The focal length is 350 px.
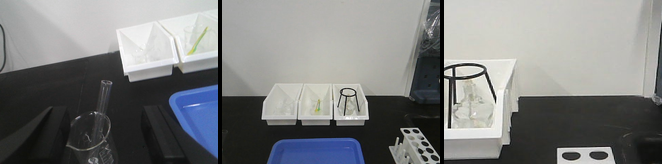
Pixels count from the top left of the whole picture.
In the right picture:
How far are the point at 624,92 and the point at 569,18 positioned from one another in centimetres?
21.8

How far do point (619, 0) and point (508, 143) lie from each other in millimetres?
378

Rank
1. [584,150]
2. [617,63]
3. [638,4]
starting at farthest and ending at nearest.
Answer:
[617,63], [638,4], [584,150]

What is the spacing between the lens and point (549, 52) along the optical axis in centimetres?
80.3

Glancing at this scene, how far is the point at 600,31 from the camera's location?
0.78m

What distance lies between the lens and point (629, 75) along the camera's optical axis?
0.81 m

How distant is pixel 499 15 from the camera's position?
2.557 ft

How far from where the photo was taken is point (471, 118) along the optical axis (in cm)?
64.6

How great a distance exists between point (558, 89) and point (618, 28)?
19.8 centimetres

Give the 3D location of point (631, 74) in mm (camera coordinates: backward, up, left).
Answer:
(-812, 16, -182)

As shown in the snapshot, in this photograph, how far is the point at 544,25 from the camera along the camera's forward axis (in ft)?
2.57

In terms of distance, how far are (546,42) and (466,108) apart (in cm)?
24.8

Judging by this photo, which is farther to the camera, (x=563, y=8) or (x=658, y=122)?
(x=563, y=8)

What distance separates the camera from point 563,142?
2.099 feet

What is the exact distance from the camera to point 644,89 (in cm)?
81.7

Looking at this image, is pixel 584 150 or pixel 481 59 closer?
pixel 584 150

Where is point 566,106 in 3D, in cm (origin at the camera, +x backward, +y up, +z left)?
(-78.1, -5.6, -3.1)

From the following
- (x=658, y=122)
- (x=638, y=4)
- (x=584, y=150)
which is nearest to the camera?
(x=584, y=150)

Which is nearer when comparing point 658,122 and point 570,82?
point 658,122

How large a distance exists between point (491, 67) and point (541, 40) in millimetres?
129

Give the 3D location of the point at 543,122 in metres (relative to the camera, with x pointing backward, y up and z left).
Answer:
(-0.715, -0.083, 0.019)

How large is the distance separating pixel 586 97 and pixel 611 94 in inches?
2.34

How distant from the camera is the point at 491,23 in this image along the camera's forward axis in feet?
2.58
